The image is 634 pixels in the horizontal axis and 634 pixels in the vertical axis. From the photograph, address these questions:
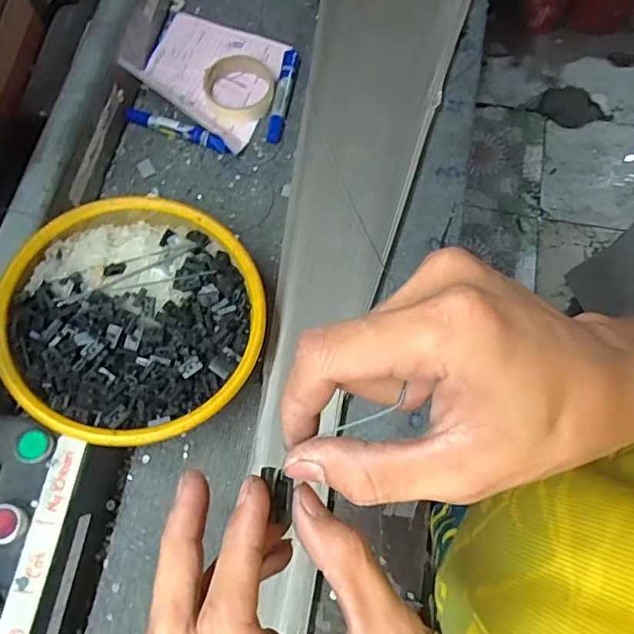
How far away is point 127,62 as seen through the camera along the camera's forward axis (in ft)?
1.973

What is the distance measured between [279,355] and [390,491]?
36.7 centimetres

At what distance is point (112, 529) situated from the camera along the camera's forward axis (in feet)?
1.670

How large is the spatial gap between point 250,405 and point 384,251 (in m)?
0.224

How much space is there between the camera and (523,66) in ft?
6.226

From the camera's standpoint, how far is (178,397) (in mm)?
484

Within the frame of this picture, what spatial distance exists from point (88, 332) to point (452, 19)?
1.938 ft

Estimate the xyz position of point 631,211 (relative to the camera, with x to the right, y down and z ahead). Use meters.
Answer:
(1.009, -0.337, 1.758)

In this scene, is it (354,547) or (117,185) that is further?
(117,185)

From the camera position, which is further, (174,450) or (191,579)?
(174,450)

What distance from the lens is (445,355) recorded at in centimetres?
16.4

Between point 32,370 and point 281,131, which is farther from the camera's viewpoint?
point 281,131

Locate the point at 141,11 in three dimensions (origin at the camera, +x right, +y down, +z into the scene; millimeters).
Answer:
(-199, -347, 621)

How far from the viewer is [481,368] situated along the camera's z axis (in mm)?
164

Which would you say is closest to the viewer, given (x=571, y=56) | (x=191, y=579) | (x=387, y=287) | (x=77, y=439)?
(x=191, y=579)

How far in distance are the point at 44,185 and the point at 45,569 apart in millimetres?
347

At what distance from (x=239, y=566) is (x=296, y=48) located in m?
0.665

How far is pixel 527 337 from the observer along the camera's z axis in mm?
170

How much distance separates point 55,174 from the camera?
53.9 centimetres

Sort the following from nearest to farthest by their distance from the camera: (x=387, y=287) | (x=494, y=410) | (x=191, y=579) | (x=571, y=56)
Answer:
(x=494, y=410), (x=191, y=579), (x=387, y=287), (x=571, y=56)

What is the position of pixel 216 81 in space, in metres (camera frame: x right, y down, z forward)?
(-0.124, -0.289, 0.674)

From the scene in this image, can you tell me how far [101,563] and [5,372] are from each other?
195mm

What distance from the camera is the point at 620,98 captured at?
1877 mm
